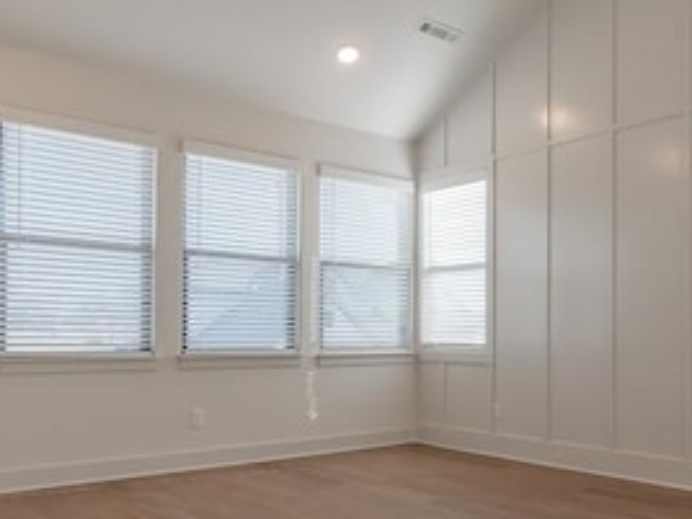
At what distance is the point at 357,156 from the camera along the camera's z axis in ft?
21.9

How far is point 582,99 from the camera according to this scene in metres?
5.27

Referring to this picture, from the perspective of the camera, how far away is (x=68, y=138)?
549 centimetres

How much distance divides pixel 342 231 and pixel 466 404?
1811 millimetres

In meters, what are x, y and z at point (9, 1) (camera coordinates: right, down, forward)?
(-1.81, -1.41, 5.01)

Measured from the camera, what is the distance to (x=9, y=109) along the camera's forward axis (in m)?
5.29

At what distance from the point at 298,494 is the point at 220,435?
53.6 inches

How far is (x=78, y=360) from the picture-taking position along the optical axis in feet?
17.5

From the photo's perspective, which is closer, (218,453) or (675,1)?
(675,1)

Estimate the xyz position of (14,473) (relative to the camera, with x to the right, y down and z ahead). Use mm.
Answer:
(-1980, 1367, 5036)

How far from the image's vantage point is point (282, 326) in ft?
20.2

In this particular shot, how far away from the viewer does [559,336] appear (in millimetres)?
5241

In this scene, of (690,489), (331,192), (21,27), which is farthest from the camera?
(331,192)

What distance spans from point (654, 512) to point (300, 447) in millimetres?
3146

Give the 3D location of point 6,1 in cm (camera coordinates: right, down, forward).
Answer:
(-182, -141, 501)

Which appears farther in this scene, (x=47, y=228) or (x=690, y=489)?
(x=47, y=228)

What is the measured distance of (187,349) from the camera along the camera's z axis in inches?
225

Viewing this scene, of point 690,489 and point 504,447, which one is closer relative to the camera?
point 690,489

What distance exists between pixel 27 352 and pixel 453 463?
2.90 m

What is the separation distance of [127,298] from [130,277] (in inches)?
5.7

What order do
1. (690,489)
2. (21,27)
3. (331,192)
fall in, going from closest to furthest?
1. (690,489)
2. (21,27)
3. (331,192)

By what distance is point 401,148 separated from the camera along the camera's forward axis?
22.8 feet

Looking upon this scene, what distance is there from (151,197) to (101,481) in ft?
6.45
